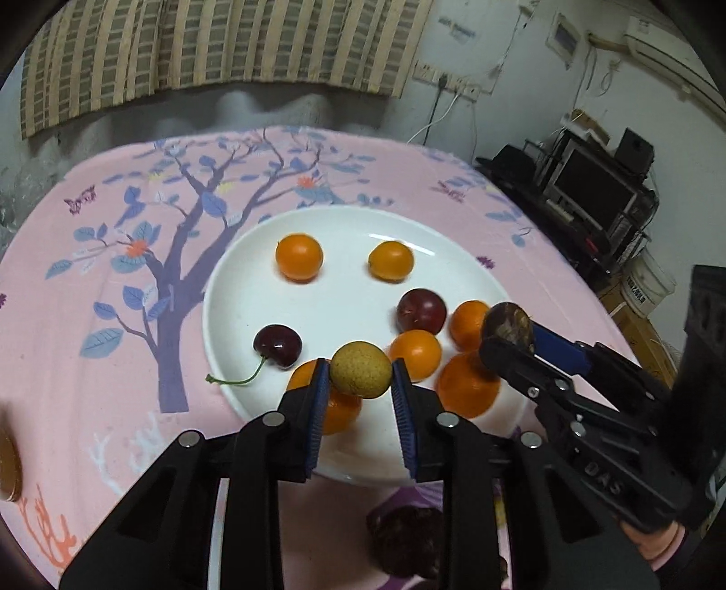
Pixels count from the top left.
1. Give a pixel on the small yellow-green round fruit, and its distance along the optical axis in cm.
x=360, y=370, 11.0 centimetres
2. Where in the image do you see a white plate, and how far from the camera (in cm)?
x=254, y=290, 20.6 centimetres
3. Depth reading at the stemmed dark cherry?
16.0 centimetres.
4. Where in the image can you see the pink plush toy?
I don't see the pink plush toy anywhere in the frame.
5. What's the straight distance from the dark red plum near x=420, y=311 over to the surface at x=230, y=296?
approx 13.5 centimetres
